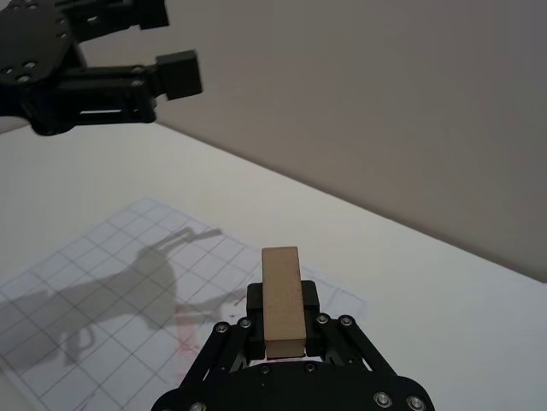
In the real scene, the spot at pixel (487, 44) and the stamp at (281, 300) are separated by 0.23 metres, point to point.
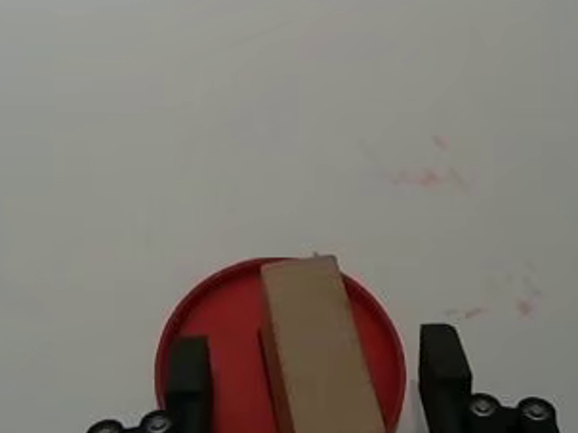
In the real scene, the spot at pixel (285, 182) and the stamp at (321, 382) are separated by 0.10 metres, point to point.
